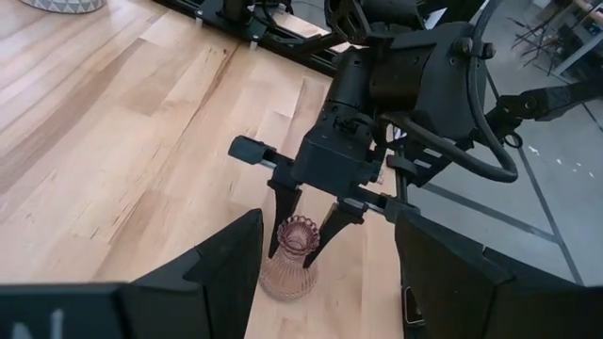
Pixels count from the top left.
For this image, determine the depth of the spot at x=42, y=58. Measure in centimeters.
40.0 centimeters

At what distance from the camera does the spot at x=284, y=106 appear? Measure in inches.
20.4 inches

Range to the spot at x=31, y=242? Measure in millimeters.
279 millimeters

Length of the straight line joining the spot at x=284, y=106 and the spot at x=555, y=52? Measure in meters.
5.193 meters

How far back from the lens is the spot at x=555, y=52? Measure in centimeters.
409.4 centimeters

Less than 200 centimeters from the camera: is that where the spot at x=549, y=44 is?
No

